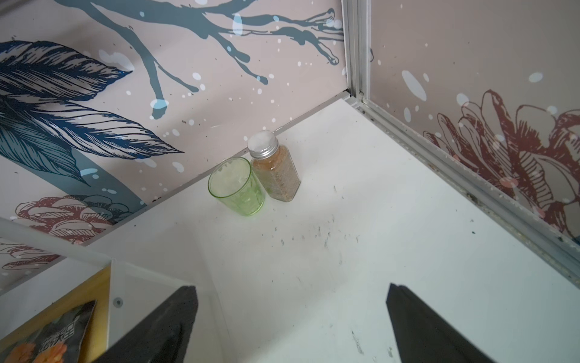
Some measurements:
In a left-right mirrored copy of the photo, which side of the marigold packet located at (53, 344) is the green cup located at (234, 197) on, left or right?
left
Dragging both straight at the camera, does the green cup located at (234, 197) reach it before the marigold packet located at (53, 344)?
no
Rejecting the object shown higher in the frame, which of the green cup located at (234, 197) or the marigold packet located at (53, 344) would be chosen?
the marigold packet
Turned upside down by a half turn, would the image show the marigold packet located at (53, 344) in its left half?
no
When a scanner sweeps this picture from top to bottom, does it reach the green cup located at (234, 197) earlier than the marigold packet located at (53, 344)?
yes
